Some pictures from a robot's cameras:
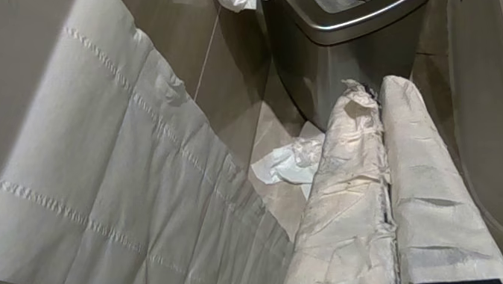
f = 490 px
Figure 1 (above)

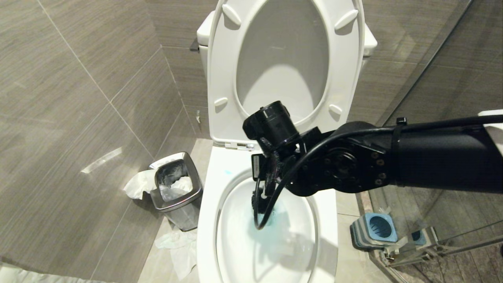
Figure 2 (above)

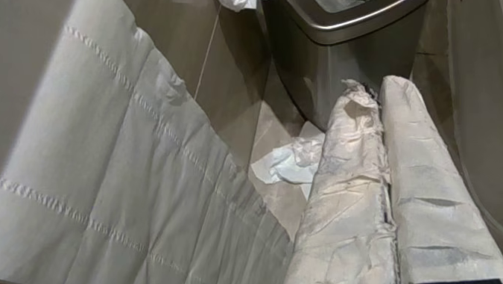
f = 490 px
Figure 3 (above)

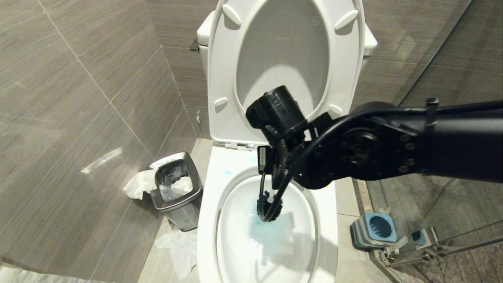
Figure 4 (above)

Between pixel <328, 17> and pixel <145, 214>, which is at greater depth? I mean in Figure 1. pixel <328, 17>
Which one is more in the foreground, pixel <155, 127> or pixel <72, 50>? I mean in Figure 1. pixel <72, 50>
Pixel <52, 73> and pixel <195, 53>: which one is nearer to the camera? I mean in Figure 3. pixel <52, 73>
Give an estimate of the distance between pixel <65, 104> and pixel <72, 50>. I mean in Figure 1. 1.8 centimeters
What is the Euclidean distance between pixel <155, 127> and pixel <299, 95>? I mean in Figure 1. 49.9 centimeters
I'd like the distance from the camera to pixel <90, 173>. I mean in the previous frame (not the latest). 18.3 centimeters
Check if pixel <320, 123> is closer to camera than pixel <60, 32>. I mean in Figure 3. no
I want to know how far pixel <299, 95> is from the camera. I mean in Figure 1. 70.8 centimeters
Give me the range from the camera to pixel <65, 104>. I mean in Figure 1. 17.0 centimeters
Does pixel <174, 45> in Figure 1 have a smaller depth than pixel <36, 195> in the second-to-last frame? no
